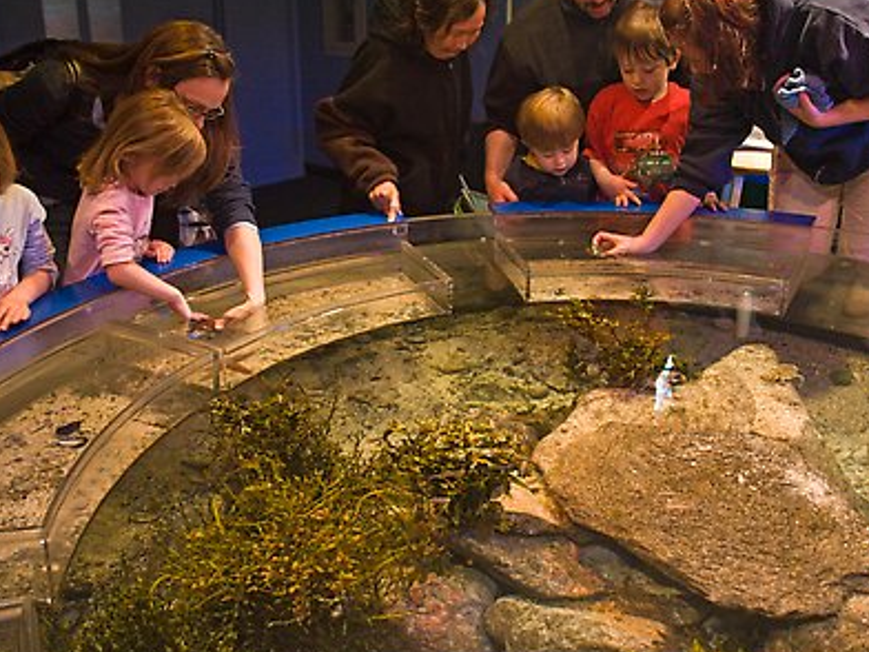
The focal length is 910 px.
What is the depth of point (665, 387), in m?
2.779
